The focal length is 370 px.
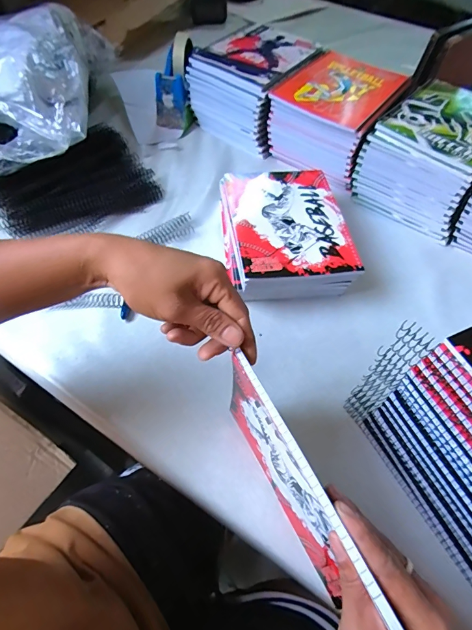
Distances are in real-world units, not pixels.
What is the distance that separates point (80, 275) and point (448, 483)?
1.128ft

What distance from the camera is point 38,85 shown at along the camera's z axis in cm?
49.5

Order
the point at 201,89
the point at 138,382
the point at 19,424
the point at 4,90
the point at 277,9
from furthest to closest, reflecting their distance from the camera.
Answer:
the point at 277,9 → the point at 201,89 → the point at 19,424 → the point at 4,90 → the point at 138,382

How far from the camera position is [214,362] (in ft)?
1.422

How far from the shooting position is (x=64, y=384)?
0.419m

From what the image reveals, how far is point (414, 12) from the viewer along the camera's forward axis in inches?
57.93

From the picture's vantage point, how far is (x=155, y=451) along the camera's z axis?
1.271ft

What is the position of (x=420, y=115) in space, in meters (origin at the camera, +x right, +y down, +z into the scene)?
(0.272, -0.293, 0.548)

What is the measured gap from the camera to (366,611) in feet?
0.733

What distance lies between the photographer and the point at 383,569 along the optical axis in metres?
0.216

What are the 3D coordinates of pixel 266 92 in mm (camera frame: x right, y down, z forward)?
(48, -347, 581)

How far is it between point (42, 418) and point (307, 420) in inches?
29.47

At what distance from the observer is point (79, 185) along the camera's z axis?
57.7 centimetres

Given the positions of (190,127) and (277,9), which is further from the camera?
(277,9)

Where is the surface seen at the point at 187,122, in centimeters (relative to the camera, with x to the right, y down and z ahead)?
(-8.9, -35.6, 68.9)

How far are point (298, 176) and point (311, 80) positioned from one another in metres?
0.185

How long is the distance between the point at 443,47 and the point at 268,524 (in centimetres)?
79.0

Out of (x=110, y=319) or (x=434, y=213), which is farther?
(x=434, y=213)

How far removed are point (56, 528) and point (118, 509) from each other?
0.071 metres

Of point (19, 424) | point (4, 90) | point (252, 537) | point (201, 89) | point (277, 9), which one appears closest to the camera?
point (252, 537)

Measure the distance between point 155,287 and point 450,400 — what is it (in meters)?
0.241

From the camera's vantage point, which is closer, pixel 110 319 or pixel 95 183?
pixel 110 319

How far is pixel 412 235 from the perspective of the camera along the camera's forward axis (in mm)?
569
